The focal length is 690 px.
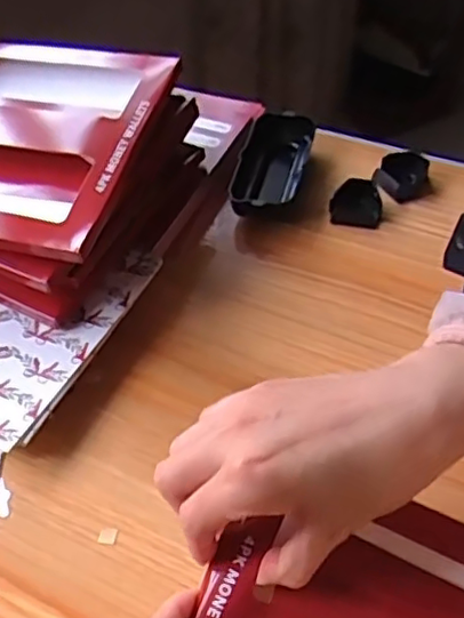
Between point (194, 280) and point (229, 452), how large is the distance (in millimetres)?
259

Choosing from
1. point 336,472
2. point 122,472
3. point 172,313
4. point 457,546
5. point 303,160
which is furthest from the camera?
point 303,160

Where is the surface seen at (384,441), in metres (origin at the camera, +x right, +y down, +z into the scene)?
(0.063, 0.055, 0.283)

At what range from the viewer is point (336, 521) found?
295mm

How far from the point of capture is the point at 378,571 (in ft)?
1.088

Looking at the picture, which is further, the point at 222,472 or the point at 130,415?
the point at 130,415

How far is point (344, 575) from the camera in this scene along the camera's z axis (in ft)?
1.073

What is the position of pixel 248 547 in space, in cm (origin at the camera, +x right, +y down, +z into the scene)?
(0.9, 11.9, 33.0)

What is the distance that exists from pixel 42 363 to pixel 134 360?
6.3 centimetres

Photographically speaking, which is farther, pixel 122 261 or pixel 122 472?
pixel 122 261

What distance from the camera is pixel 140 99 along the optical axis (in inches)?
20.50

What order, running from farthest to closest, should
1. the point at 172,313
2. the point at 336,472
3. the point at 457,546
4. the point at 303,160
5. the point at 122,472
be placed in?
the point at 303,160
the point at 172,313
the point at 122,472
the point at 457,546
the point at 336,472

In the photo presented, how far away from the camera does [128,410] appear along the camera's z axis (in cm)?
45.5

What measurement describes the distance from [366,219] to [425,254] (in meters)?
0.056

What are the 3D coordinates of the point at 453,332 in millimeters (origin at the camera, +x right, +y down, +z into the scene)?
(102, 12, 326)

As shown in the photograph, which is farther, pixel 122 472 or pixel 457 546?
pixel 122 472

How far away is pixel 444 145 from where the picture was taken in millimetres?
1945

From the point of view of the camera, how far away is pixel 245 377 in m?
0.473

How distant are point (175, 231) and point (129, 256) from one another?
51mm

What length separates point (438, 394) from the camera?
293 millimetres

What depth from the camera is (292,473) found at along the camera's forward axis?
0.912 ft

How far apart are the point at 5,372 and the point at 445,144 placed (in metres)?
1.712

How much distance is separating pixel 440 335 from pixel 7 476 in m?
0.278
